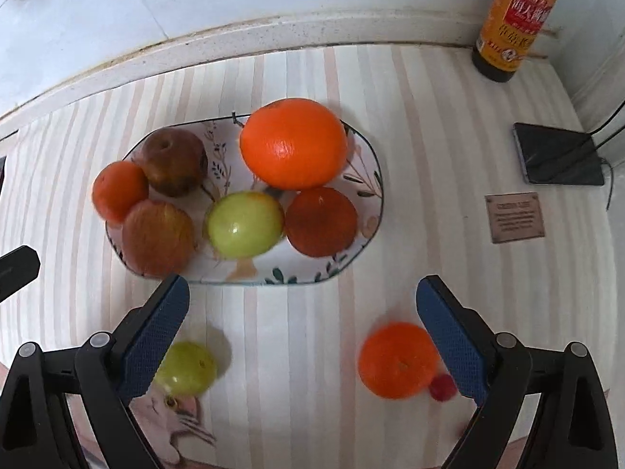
Query: Any idea how wide the orange near <291, 141> is? (in cm)
Result: Best guess: 8.0 cm.
Query: How far is the orange near <291, 141> from me, looking through this camera? (in cm)
Result: Roughly 20.7 cm.
Query: What's the distance to the brown card near <514, 214> from the camera position? (in cm)
Result: Somewhere near 24.0 cm.
